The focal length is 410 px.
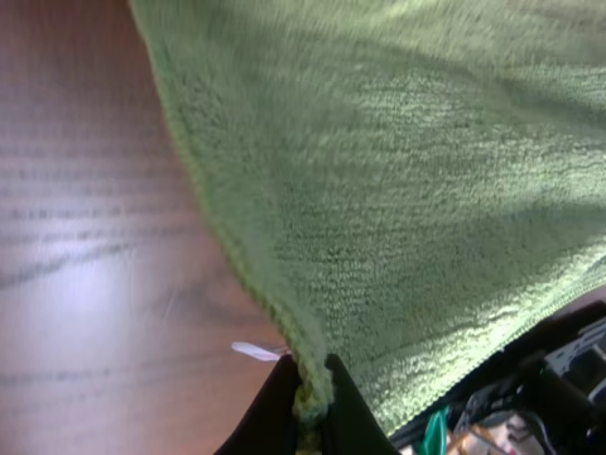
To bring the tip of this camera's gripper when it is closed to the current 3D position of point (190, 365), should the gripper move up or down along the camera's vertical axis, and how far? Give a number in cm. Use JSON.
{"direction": "down", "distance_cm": 4.2}

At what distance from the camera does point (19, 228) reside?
147mm

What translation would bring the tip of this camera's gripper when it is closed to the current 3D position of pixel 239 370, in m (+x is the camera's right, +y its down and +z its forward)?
(-0.038, 0.053, 0.152)

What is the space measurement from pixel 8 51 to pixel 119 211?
0.209 ft

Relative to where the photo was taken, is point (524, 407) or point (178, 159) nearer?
point (178, 159)

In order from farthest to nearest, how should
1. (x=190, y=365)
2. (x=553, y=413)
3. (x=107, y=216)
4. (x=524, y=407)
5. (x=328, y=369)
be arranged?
(x=524, y=407), (x=553, y=413), (x=190, y=365), (x=107, y=216), (x=328, y=369)

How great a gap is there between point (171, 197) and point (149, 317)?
0.06m

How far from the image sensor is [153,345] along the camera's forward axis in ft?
0.67

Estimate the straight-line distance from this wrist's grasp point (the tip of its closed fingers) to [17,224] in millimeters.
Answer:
120

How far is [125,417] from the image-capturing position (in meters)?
0.22

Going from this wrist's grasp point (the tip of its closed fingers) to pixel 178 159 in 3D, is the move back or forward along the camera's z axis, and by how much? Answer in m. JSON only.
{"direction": "forward", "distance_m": 0.069}

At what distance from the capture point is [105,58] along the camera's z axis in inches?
5.31

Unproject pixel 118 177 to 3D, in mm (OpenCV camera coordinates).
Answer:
(-71, -19, 156)

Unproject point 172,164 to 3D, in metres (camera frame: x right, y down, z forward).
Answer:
(-0.052, -0.025, 0.164)

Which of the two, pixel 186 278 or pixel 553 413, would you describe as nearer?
pixel 186 278

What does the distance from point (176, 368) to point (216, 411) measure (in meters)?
0.06

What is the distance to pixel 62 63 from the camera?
5.11 inches

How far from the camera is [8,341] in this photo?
0.17 metres

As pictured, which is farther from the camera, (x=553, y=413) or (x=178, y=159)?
(x=553, y=413)

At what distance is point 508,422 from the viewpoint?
0.45 meters

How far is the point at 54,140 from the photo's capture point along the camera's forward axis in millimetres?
139

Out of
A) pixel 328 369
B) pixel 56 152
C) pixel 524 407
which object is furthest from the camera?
pixel 524 407

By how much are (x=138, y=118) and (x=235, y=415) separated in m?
0.20

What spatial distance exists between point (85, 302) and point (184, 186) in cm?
6.6

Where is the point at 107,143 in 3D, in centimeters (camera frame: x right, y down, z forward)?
(-7.1, -3.0, 14.8)

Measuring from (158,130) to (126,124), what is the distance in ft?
0.04

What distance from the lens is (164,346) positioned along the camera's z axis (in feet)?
0.69
